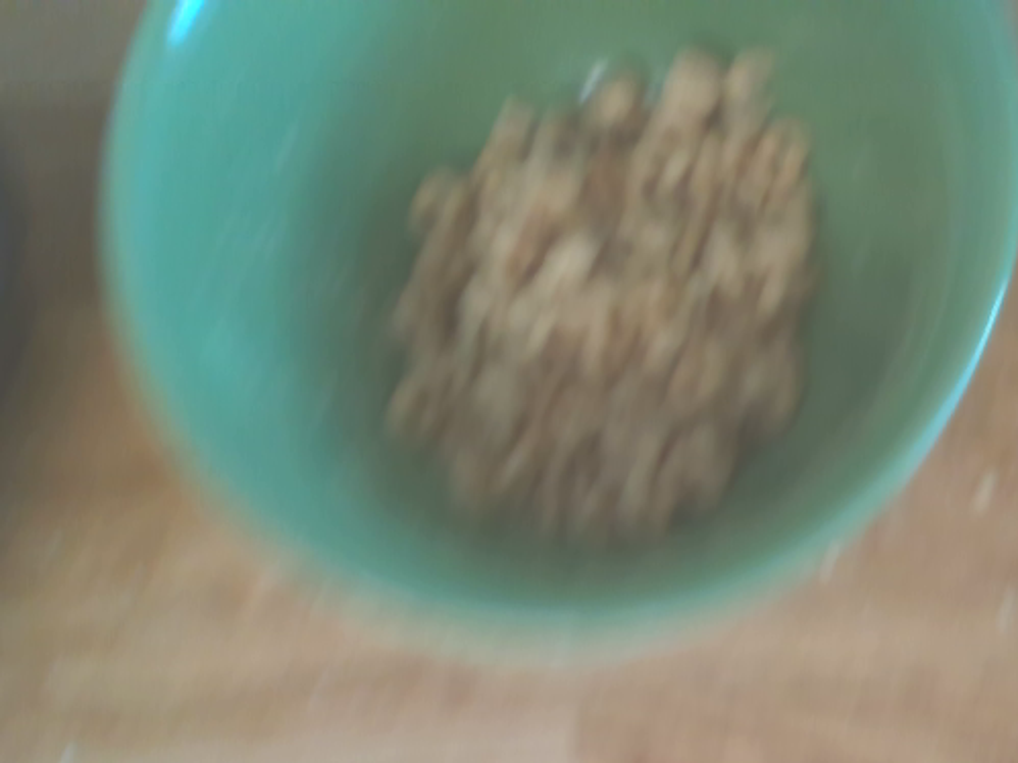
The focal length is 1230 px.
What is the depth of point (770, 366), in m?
0.254
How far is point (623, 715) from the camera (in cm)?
25.5
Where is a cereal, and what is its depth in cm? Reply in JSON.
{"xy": [608, 307], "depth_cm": 25.0}
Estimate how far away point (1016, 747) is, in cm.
25.2
